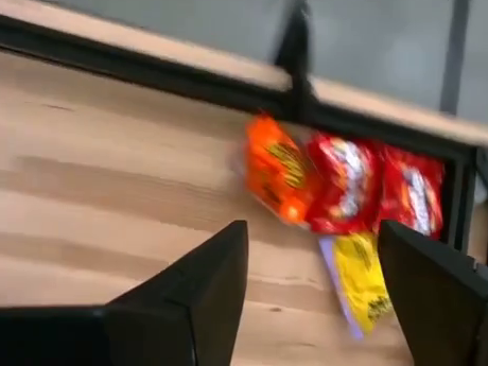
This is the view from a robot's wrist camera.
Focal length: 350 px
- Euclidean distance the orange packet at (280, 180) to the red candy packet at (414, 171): 4 in.
